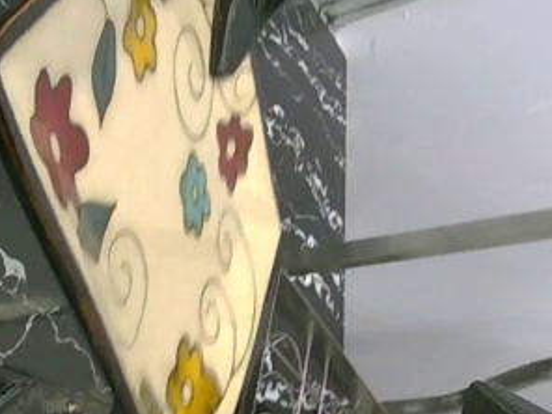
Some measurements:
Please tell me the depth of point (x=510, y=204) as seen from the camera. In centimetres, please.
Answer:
Roughly 85.3 cm from the viewpoint.
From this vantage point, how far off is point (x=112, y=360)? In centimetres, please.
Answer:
Point (x=112, y=360) sits about 21.8 cm away.
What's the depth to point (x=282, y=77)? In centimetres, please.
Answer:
Looks like 84.1 cm.
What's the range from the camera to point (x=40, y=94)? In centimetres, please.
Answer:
Maybe 18.2 cm.
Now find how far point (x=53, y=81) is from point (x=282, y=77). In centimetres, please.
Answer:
It's about 66.5 cm.
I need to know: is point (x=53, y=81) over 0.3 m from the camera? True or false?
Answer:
false
